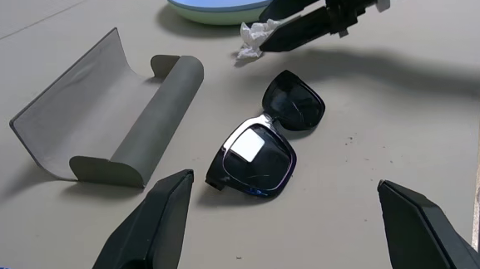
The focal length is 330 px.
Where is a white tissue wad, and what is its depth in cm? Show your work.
Pixel: (254, 36)
Edge pixels: (257, 57), (260, 23)
Apparent span = sqrt((260 - 257)**2 + (57 - 23)**2) = 34 px
Real span ~ 3.7 cm
Depth = focal length * real span / apparent span = 330 * 3.7 / 34 = 35.9 cm
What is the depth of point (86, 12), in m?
0.503
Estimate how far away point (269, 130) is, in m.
0.256
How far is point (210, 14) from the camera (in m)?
0.412
